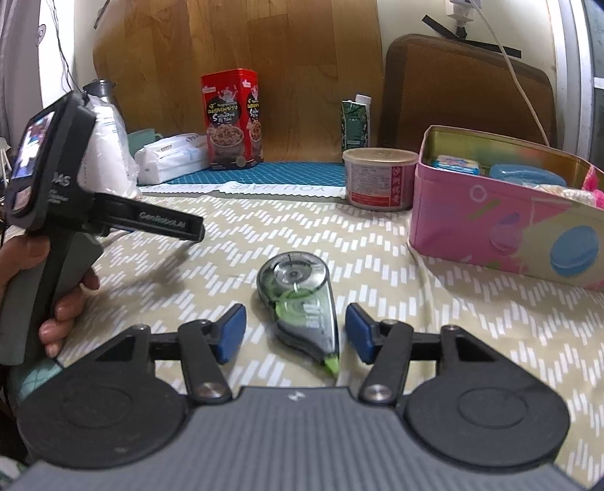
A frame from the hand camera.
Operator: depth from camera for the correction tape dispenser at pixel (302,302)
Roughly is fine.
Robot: 15 cm.
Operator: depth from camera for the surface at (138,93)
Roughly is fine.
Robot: 55 cm.
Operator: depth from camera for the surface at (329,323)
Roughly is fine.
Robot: 13 cm.
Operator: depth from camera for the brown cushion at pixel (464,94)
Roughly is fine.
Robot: 39 cm.
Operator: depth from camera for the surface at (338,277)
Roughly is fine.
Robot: 19 cm.
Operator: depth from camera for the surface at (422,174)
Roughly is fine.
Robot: 18 cm.
